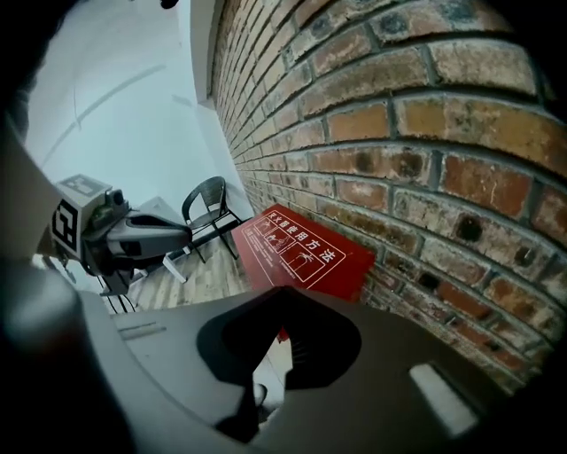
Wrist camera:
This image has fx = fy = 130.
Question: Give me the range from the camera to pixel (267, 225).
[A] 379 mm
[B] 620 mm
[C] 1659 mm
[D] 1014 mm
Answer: [A] 379 mm

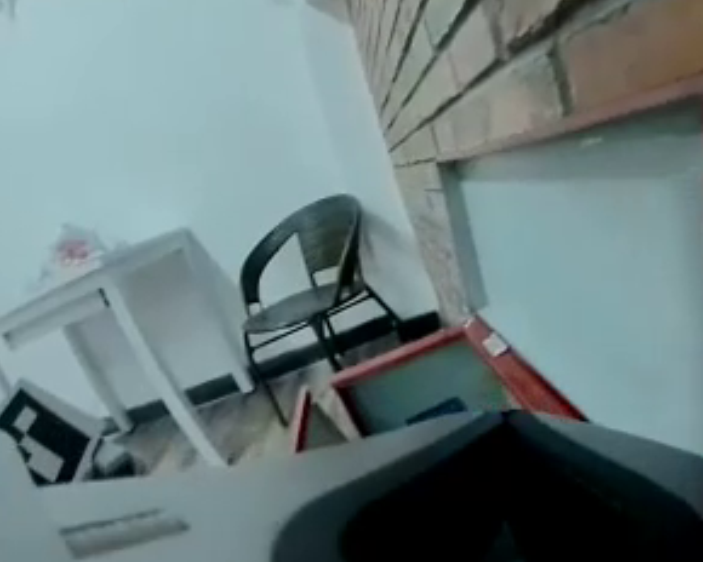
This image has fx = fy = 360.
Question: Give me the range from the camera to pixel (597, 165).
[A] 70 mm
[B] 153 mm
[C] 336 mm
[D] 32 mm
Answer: [B] 153 mm

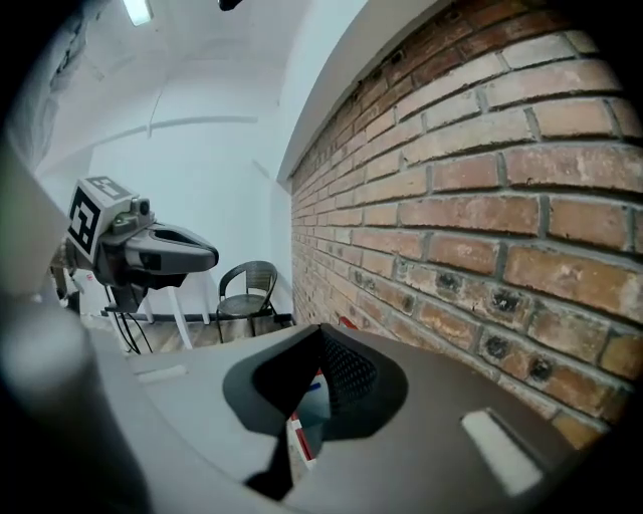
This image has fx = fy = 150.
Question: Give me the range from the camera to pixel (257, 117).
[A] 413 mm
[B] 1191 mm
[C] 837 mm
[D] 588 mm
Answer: [B] 1191 mm

